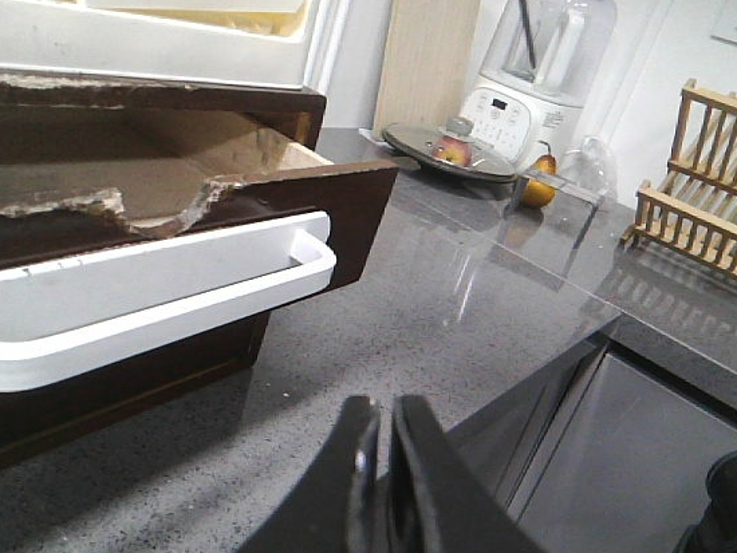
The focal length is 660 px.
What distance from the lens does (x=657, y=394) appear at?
80.1 centimetres

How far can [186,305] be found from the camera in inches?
9.37

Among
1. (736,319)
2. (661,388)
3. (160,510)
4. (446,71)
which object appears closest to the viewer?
(160,510)

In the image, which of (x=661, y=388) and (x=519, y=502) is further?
(x=519, y=502)

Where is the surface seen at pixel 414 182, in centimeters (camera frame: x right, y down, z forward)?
(7.3, -14.8, 103.1)

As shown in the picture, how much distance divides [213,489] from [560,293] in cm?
52.5

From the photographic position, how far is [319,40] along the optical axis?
3.418ft

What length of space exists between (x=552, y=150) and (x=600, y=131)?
18.6cm

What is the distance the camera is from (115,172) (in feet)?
1.330

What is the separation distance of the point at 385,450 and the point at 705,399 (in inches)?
30.74

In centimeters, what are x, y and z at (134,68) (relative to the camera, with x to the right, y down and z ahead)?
(-10.8, -9.6, 30.9)

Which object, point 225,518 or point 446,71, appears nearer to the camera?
point 225,518

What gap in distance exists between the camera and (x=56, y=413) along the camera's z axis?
1.202ft

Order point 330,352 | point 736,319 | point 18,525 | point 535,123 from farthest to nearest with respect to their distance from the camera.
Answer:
point 535,123, point 736,319, point 330,352, point 18,525

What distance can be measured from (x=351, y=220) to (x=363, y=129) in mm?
889

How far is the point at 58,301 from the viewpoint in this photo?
0.750ft

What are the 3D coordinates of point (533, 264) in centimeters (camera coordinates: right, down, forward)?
(21.7, -1.6, 85.8)

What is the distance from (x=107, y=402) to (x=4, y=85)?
196 mm

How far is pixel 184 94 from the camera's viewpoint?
1.078ft

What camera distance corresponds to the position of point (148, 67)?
0.314m

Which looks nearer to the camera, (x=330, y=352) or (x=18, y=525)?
(x=18, y=525)

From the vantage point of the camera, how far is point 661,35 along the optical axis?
122.1 centimetres

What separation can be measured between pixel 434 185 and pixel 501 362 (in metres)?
0.494
